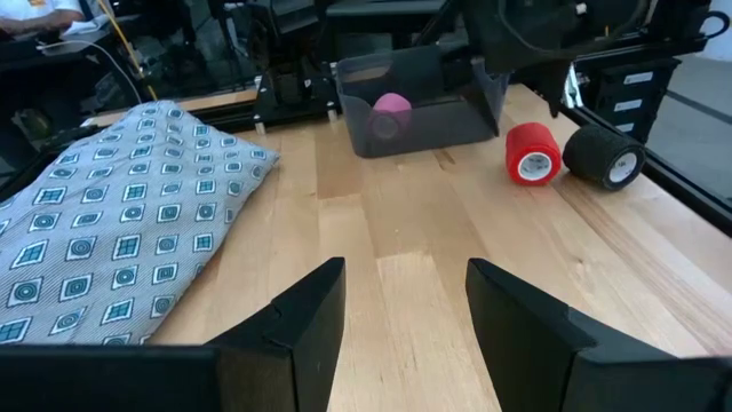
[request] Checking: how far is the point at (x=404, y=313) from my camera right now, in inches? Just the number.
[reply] 11.2
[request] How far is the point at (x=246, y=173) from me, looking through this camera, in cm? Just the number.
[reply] 40.1
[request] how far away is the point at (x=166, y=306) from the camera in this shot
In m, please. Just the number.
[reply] 0.294
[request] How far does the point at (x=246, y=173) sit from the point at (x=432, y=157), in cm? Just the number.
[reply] 22.1
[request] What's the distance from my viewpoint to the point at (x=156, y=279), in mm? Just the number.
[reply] 300
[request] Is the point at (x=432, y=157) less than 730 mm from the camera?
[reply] yes
